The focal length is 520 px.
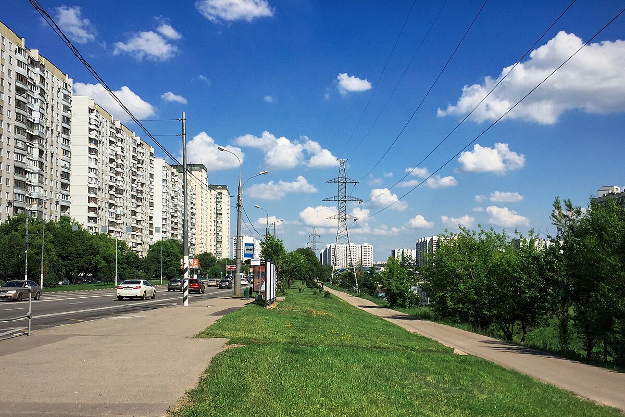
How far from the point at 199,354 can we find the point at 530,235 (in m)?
18.5

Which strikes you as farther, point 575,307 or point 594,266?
point 575,307

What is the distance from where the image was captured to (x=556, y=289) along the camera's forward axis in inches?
784

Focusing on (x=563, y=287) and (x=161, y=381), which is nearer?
(x=161, y=381)

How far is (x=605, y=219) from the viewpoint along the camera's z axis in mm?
16531

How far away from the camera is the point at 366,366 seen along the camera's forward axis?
9.81 metres

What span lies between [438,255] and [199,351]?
914 inches

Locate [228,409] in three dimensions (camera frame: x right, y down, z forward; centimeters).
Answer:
(-102, 246, 639)

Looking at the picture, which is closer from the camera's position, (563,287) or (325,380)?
(325,380)

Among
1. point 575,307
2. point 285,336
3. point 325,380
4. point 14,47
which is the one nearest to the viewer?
point 325,380

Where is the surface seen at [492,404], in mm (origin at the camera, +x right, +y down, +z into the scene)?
(2575, 2809, 7504)

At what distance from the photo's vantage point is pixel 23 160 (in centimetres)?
7506

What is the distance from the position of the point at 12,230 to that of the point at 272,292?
168ft

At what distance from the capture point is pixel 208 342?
13.0 m

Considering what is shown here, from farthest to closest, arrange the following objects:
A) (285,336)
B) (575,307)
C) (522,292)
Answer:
(522,292) → (575,307) → (285,336)

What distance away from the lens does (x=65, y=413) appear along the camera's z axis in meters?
6.36

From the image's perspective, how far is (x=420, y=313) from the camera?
38875 mm

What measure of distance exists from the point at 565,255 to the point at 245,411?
55.2ft

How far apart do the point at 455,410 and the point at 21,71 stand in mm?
81699

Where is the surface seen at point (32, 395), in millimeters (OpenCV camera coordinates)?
(-3846, 2571, 7191)

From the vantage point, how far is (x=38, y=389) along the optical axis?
7.59 m

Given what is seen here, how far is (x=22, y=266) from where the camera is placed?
61.3 meters

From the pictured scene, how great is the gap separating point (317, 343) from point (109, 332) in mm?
6127
